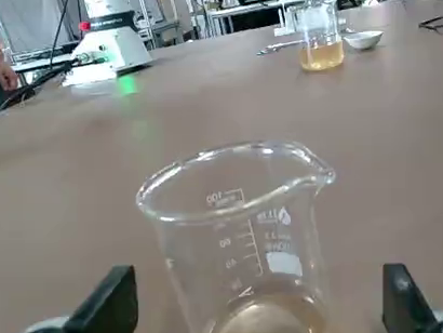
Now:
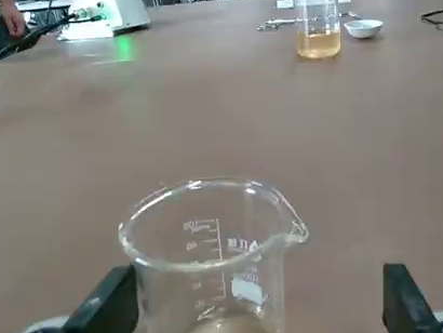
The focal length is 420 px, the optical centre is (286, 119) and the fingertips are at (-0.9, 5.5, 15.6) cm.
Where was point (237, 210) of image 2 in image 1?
[259, 176]
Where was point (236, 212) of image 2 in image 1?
[259, 179]
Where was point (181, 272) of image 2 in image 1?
[208, 218]
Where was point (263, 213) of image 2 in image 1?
[287, 171]
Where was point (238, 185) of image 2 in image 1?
[253, 149]
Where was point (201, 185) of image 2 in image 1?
[214, 155]
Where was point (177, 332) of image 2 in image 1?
[215, 309]
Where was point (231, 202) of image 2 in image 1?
[252, 169]
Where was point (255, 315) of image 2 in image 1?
[296, 287]
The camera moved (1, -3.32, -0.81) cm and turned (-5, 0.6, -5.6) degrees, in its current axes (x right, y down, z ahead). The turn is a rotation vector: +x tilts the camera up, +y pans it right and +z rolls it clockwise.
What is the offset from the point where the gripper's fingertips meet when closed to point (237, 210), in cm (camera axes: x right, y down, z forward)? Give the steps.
In image 1: (259, 176)
Lens distortion: small
With the camera's turn undone = (259, 176) rotated by (5, -0.6, 5.6) degrees = (251, 136)
Shift in y = 136 - 210 = -74 px
Pixels from centre = 136 - 119 = 17 px
Depth = (focal length × move down - pixels from centre × move ahead) / shift = (420 × (-3.32) - 17 × (-0.81)) / (-74) = (-1394.4 - (-13.77)) / (-74) = -1380.63 / (-74) = 18.7 cm
Right of the camera = (x - centre x) × depth / focal length = (237 - 286) × 18.7 / 420 = -2.2 cm
Down from the camera = (y - centre y) × depth / focal length = (210 - 119) × 18.7 / 420 = 4.1 cm
From the fingertips = (right, down, depth) - fingertips = (-2.2, 4.1, 18.7) - (-0.9, 5.5, 15.6) = (-1.3, -1.4, 3.1) cm
If I closed now, would that point be between the fingertips? no
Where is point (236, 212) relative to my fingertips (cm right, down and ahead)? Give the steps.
In image 1: (259, 179)
Lens distortion: small
With the camera's turn undone = (259, 179) rotated by (5, -0.6, 5.6) degrees = (251, 139)
Shift in y = 139 - 212 = -73 px
Pixels from centre = 139 - 119 = 20 px
Depth = (focal length × move down - pixels from centre × move ahead) / shift = (420 × (-3.32) - 20 × (-0.81)) / (-73) = (-1394.4 - (-16.2)) / (-73) = -1378.2 / (-73) = 18.9 cm
Right of the camera = (x - centre x) × depth / focal length = (236 - 286) × 18.9 / 420 = -2.2 cm
Down from the camera = (y - centre y) × depth / focal length = (212 - 119) × 18.9 / 420 = 4.2 cm
From the fingertips = (right, down, depth) - fingertips = (-2.2, 4.2, 18.9) - (-0.9, 5.5, 15.6) = (-1.3, -1.3, 3.3) cm
If I closed now, would that point be between the fingertips? no
